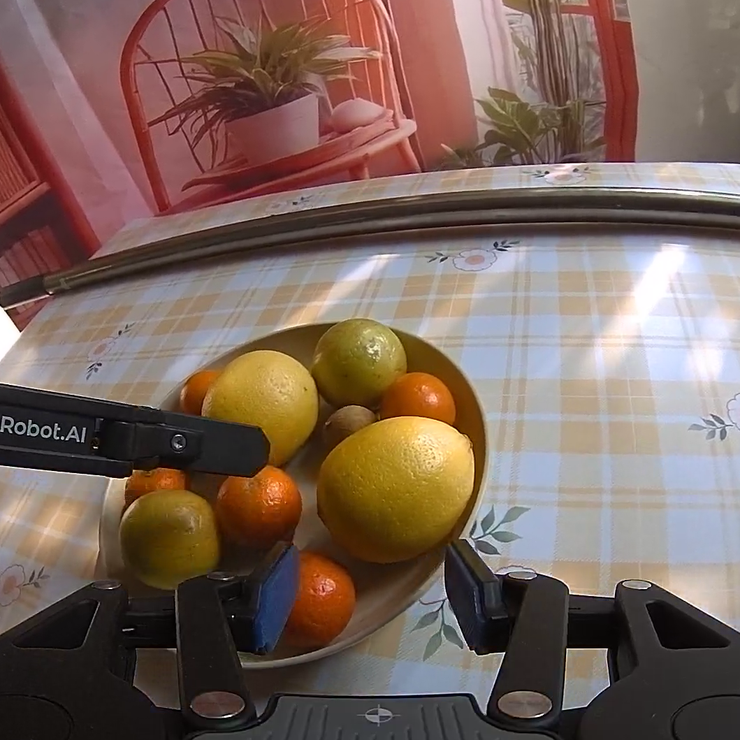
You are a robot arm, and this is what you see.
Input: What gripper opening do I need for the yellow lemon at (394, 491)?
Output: 5.8 cm
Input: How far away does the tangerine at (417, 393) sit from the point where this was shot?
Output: 23.2 cm
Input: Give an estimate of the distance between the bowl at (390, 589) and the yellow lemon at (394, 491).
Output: 4.5 cm
